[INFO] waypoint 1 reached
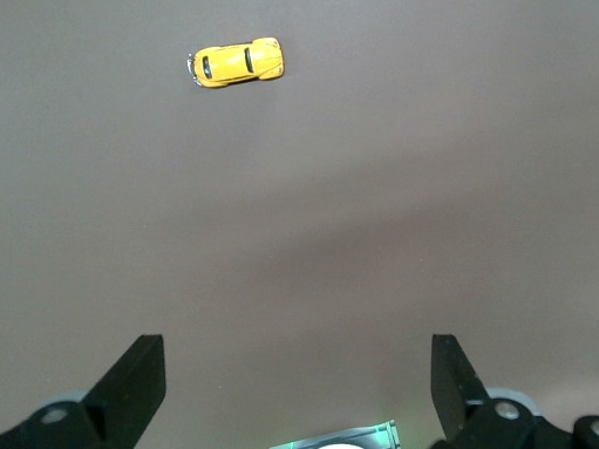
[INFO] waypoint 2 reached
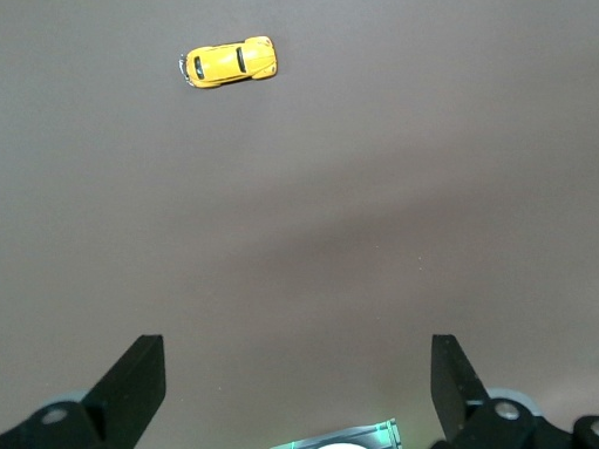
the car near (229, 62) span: 5 inches
